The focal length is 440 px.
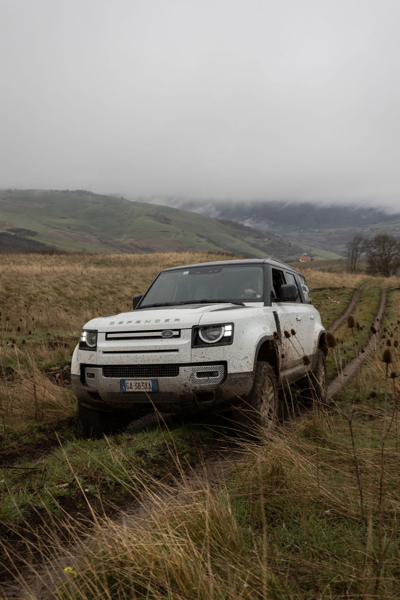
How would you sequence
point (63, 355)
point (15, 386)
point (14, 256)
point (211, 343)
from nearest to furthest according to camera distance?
1. point (211, 343)
2. point (15, 386)
3. point (63, 355)
4. point (14, 256)

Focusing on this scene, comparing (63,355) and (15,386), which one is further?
(63,355)

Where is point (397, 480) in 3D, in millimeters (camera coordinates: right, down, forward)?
(1315, 1199, 2975)

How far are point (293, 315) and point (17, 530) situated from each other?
4178 millimetres

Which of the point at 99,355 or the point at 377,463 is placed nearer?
the point at 377,463

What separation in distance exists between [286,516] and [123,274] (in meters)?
27.0

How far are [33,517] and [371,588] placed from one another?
2.22 metres

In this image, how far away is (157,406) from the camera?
14.5 feet

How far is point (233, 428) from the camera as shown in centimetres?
412

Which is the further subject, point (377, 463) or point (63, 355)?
point (63, 355)

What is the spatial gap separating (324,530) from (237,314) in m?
2.28

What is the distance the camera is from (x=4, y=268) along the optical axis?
80.3ft

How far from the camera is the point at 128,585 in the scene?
6.65 feet

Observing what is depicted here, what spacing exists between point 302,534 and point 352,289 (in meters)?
28.2

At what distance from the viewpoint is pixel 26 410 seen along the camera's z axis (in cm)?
580

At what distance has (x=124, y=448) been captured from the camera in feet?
14.0

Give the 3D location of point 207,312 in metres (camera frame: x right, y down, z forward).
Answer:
(0.08, 0.13, 4.47)

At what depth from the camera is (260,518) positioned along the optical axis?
2775mm

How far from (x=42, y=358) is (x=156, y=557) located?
25.3 feet

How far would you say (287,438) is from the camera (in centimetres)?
384

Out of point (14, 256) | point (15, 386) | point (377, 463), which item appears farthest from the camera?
point (14, 256)

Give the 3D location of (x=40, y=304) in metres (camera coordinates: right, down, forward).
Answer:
(-6.23, 0.19, 17.32)

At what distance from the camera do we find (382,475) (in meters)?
2.06
